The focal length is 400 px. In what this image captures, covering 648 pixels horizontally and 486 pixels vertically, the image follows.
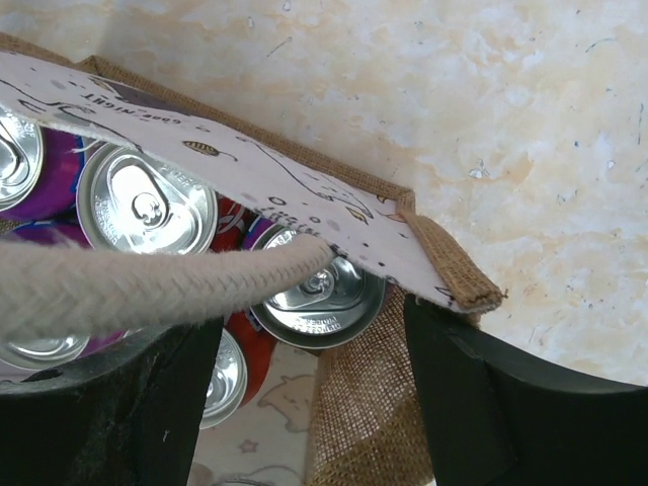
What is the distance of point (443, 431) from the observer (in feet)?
0.34

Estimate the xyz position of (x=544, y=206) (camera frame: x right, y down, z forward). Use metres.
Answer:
(0.142, -0.026, 0.254)

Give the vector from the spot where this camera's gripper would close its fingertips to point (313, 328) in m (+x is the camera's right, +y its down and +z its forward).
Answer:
(0.000, 0.012, 0.006)

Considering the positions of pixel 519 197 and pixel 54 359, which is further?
pixel 519 197

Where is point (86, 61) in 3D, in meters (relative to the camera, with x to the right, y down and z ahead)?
(-0.148, -0.115, 0.244)

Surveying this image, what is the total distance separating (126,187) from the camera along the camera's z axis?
5.69 inches

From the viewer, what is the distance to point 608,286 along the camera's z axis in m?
0.26

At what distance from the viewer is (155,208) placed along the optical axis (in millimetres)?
145

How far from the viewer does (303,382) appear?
0.23m

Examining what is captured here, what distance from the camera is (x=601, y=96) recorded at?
0.24 m

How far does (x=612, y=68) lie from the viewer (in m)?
0.24

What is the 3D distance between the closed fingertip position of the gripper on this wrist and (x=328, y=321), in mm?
12

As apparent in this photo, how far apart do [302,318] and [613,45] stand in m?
0.25

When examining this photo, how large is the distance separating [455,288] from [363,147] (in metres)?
0.15

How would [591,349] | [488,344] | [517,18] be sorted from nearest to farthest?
[488,344] < [517,18] < [591,349]

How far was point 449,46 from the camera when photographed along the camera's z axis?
23.7 cm

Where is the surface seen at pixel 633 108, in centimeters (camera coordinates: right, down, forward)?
(18.9, -8.4, 24.0)

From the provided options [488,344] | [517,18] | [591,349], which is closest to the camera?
[488,344]

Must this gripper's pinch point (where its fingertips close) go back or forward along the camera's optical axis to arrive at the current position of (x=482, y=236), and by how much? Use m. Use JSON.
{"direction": "forward", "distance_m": 0.111}

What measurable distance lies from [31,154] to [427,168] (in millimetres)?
205

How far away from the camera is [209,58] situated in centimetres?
24.3

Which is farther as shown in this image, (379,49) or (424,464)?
(379,49)

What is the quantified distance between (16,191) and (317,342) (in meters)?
0.13

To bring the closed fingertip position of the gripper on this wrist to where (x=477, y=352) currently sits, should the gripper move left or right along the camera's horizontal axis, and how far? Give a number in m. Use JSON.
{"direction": "right", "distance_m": 0.038}

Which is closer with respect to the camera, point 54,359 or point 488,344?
point 488,344

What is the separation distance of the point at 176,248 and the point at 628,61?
0.28 meters

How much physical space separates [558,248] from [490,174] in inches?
2.69
